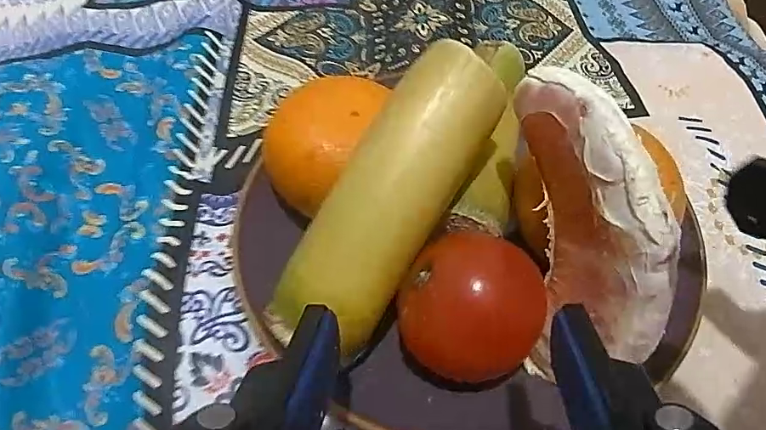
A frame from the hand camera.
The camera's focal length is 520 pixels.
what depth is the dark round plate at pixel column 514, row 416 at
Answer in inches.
Around 6.3 inches.
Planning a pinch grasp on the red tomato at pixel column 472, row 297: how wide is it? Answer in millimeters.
Around 46 millimeters.
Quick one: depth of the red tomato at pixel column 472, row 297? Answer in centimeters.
Around 15.3 centimeters.
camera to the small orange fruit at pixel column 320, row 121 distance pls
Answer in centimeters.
Around 19.4 centimeters.
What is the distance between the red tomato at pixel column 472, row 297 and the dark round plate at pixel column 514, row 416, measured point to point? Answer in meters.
Around 0.047 meters.
